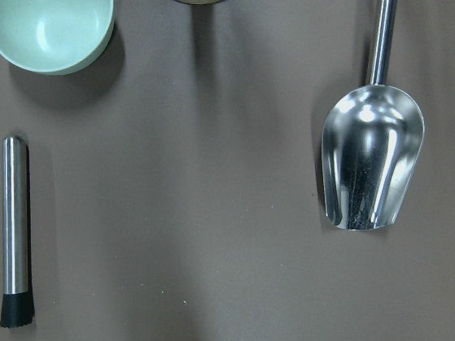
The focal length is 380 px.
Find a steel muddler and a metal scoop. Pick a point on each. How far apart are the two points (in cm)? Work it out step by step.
Steel muddler: at (15, 228), depth ≈ 40.7 cm
Metal scoop: at (373, 159), depth ≈ 37.8 cm
Offset across the image ≈ 38.0 cm
Depth offset = 40.7 − 37.8 = 2.9 cm
Distance = √(offset across the image² + depth offset²) = √(38.0² + 2.9²) = 38.1 cm
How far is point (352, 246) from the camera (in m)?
0.405
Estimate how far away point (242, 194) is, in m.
0.414
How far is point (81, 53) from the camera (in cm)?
42.0
